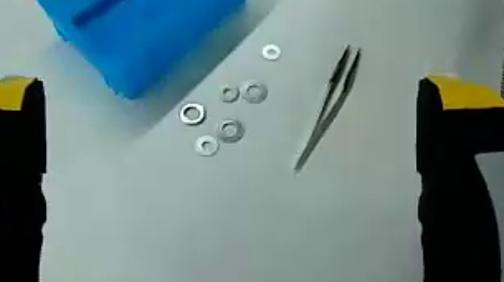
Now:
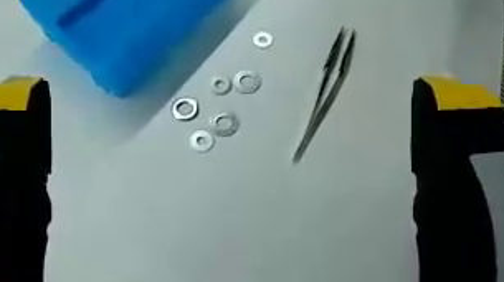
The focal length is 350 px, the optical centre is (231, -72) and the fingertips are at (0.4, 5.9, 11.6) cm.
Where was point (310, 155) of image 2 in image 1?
[311, 165]
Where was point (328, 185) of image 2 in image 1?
[329, 195]
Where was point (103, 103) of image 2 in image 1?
[112, 103]
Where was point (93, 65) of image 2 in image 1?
[105, 65]
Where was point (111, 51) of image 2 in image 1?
[123, 54]
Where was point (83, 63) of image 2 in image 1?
[95, 63]
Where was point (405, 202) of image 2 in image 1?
[408, 206]
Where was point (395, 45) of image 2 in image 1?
[400, 63]
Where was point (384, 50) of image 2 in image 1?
[388, 67]
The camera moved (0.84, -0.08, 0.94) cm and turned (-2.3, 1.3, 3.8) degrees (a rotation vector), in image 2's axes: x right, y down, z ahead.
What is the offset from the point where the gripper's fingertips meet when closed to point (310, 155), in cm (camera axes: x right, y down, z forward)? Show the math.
Same point in image 1: (311, 165)
Lens distortion: too large to triangulate
Estimated depth ~ 19.1 cm
Right of the camera ~ 5.2 cm
Down from the camera ~ 15.0 cm
Offset = (right, down, depth) - fingertips = (5.2, 15.0, 19.1) - (0.4, 5.9, 11.6) = (4.8, 9.1, 7.5) cm
Would the fingertips close on that exact spot? no
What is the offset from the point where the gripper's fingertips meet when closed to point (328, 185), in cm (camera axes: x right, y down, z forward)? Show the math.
Same point in image 1: (329, 195)
Lens distortion: too large to triangulate
Estimated depth ~ 17.1 cm
Right of the camera ~ 6.1 cm
Down from the camera ~ 16.3 cm
Offset = (right, down, depth) - fingertips = (6.1, 16.3, 17.1) - (0.4, 5.9, 11.6) = (5.7, 10.4, 5.5) cm
Would the fingertips close on that exact spot? no
